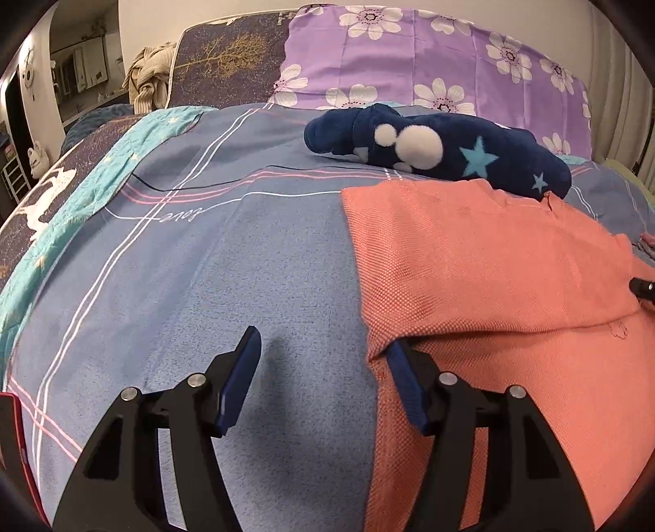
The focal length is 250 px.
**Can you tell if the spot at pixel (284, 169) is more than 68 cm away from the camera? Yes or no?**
No.

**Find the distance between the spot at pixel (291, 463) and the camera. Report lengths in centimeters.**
9.0 cm.

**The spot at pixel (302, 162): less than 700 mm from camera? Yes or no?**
Yes.

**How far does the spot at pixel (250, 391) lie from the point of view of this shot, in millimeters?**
117 mm.

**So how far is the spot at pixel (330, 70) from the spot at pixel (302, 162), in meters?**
0.665 m.

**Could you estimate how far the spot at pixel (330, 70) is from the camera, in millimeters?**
691 mm.

